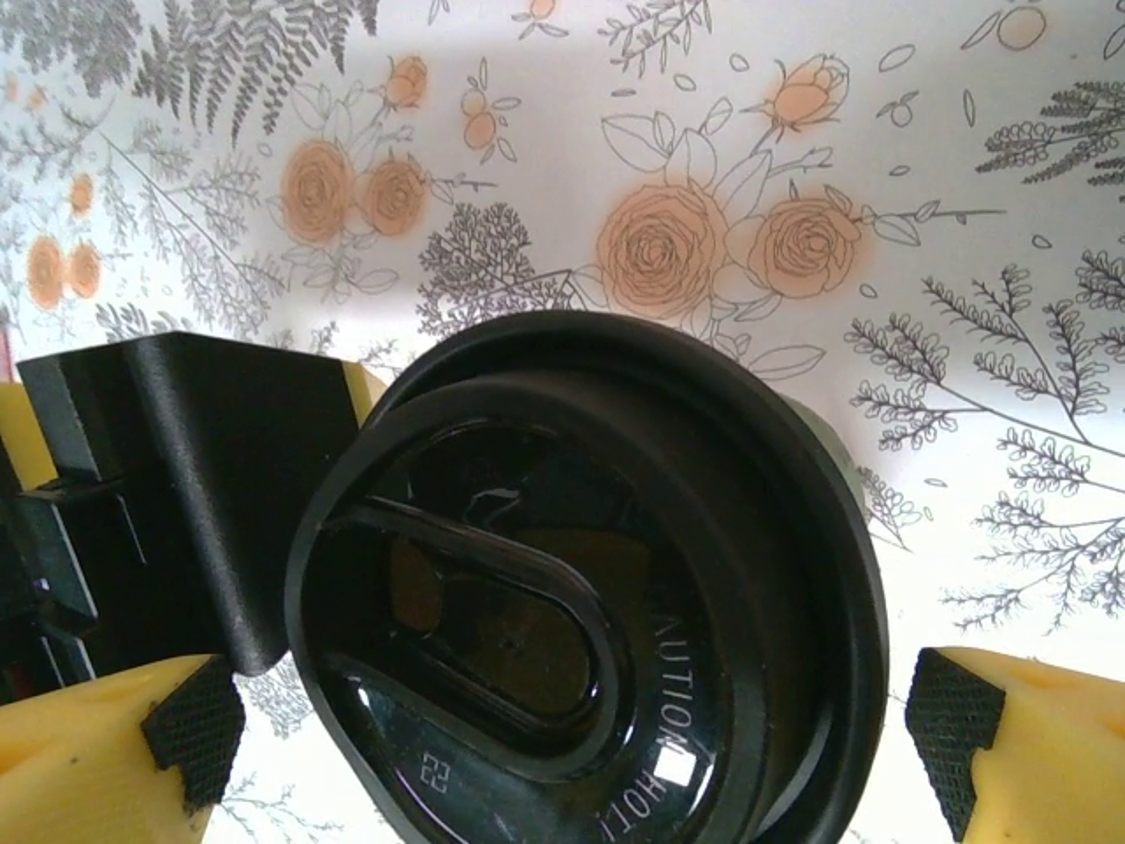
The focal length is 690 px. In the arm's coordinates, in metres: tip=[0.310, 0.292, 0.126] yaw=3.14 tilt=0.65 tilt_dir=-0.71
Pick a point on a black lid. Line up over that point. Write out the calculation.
Black lid: at (587, 616)
Going straight down, the gripper lands at: (576, 683)
Error right in the picture ~ 0.005 m
Error up in the picture ~ 0.012 m
Picture right, in the arm's axes = (cos(yaw), sin(yaw)) = (cos(3.14), sin(3.14)) = (-1.000, 0.002)
Picture up, in the arm's axes = (-sin(yaw), cos(yaw)) = (-0.002, -1.000)
Move = error right * picture right + error up * picture up = 0.005 * (-1.000, 0.002) + 0.012 * (-0.002, -1.000) = (-0.005, -0.012) m
New position = tip + move = (0.310, 0.292) + (-0.005, -0.012) = (0.305, 0.280) m
Distance to move = sqrt((-0.005)**2 + (-0.012)**2) = 0.013 m
Lined up already (within 0.02 m)? 0.013 < 0.02, so yes
